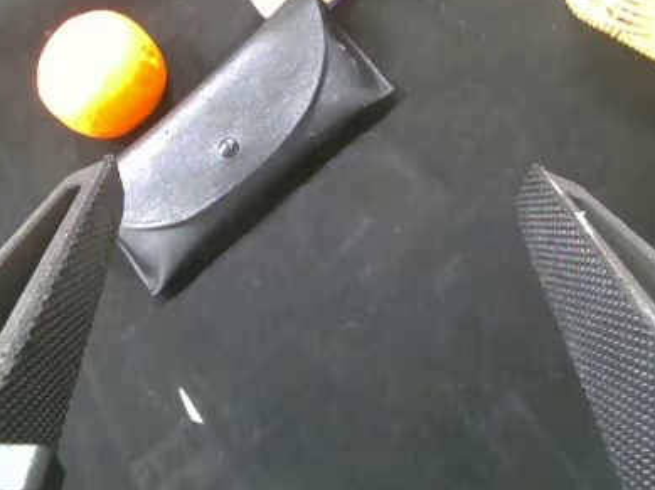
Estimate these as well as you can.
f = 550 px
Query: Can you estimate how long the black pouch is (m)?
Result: 0.157 metres
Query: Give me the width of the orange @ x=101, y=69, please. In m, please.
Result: 0.074 metres
